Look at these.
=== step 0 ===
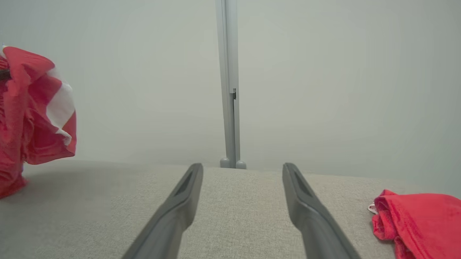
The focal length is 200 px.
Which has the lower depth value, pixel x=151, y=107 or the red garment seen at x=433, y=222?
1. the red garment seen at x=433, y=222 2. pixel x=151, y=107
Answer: 1
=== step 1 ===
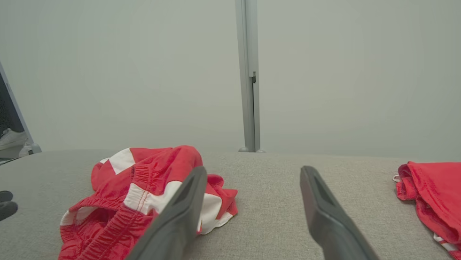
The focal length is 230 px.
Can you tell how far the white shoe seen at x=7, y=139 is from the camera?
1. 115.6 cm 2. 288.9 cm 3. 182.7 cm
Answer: 3
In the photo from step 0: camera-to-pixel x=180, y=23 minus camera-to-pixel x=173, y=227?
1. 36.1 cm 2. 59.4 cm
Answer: 2
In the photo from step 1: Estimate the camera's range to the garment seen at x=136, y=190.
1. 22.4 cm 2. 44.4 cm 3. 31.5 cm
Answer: 1
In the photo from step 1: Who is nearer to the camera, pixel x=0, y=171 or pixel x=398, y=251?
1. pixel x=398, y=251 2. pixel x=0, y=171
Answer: 1
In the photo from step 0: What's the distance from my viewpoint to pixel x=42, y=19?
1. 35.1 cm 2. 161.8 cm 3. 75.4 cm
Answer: 3
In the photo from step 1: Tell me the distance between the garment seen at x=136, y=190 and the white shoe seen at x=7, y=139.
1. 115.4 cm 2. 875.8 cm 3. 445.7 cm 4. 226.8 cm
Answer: 4
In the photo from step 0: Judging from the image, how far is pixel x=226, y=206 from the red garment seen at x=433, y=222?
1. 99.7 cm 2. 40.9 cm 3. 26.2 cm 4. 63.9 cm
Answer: 3
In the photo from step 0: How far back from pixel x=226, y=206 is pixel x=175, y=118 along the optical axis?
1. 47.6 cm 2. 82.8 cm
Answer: 1
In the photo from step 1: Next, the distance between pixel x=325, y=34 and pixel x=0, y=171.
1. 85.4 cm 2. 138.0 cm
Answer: 1
